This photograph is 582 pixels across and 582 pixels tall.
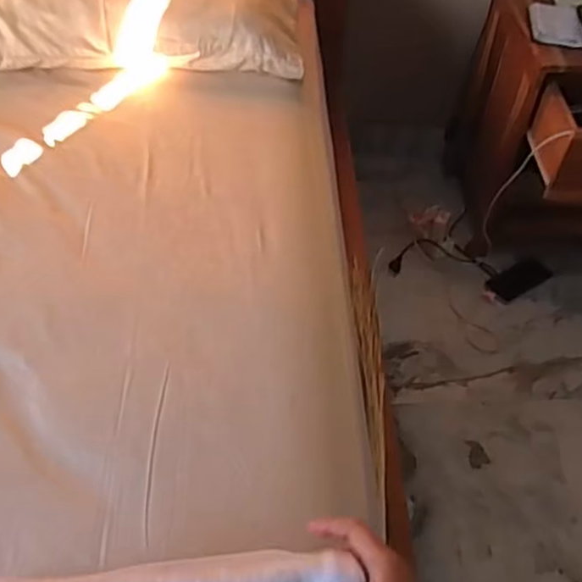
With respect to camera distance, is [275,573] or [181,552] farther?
[181,552]

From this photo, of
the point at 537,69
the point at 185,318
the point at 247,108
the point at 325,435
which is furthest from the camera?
the point at 537,69

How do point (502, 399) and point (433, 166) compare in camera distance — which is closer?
point (502, 399)

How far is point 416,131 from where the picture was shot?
187.2cm

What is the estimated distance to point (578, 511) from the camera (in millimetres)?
1186

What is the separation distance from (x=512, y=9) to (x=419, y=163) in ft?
1.744

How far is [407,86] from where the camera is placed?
180.8 centimetres

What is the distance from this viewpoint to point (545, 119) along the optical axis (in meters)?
1.302

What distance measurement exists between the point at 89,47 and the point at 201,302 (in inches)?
22.57

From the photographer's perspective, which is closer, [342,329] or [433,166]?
[342,329]

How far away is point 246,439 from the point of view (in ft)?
2.269

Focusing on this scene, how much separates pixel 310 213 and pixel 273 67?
0.346 meters

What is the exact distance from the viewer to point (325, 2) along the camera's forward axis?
4.903 ft

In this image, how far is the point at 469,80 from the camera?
1661mm

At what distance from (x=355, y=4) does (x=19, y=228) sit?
43.70 inches

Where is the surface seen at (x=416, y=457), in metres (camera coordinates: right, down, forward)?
(0.242, 0.322, 1.260)

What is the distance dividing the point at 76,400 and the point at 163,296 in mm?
173

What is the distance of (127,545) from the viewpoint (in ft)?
2.010

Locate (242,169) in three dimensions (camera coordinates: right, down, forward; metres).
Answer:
(-0.072, -0.179, 1.009)

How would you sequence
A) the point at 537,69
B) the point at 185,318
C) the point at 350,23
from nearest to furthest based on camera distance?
the point at 185,318 → the point at 537,69 → the point at 350,23

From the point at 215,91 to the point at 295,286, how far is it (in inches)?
18.44

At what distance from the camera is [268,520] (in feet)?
2.092

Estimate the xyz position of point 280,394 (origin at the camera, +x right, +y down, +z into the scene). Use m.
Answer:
(-0.011, 0.115, 0.729)
